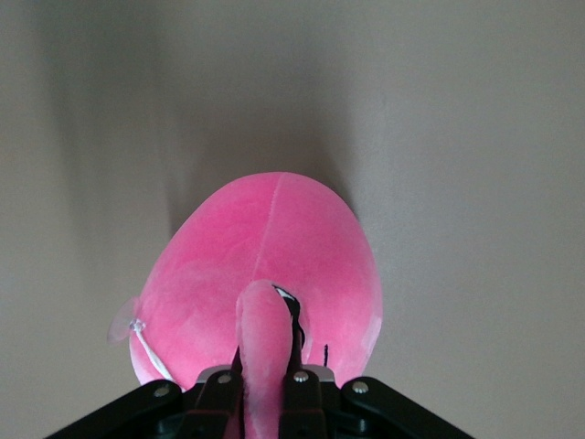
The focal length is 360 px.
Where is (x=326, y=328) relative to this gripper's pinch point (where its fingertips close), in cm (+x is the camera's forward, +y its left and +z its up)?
(1.3, -2.7, 0.6)

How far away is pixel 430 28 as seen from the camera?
0.26m

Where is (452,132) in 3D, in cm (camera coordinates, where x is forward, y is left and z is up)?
(27.4, -12.3, 6.9)

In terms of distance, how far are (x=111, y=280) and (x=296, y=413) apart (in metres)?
0.28

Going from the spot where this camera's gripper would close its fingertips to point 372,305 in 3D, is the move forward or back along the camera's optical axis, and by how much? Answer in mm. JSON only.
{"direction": "forward", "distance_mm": 37}

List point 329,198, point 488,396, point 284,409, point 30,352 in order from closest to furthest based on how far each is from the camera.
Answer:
point 284,409, point 329,198, point 488,396, point 30,352

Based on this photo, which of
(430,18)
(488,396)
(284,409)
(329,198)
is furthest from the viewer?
(488,396)

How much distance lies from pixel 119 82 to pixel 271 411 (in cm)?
28.2

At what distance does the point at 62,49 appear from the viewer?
0.29m

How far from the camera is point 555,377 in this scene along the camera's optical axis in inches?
11.81

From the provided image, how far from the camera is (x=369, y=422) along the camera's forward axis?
10.0cm

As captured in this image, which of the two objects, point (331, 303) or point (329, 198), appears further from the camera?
point (329, 198)

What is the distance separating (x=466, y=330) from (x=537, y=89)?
0.654ft

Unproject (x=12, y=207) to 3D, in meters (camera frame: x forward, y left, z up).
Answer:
(0.314, 0.253, 0.012)

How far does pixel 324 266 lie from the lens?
186 millimetres

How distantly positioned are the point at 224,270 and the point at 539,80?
0.882ft

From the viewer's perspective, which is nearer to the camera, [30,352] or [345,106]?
[345,106]

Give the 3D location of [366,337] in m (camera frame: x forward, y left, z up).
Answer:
(0.197, -0.040, -0.065)

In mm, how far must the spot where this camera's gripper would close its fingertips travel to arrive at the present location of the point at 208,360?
30

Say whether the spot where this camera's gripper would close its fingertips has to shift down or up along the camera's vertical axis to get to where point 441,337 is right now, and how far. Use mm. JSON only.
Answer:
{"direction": "down", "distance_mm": 41}

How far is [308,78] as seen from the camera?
0.905ft

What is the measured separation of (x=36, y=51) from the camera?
0.29 metres

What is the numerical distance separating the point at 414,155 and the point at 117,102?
24.6cm

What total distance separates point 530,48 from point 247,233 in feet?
0.82

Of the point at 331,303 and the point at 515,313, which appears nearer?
the point at 331,303

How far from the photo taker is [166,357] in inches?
6.82

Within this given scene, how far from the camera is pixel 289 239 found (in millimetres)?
188
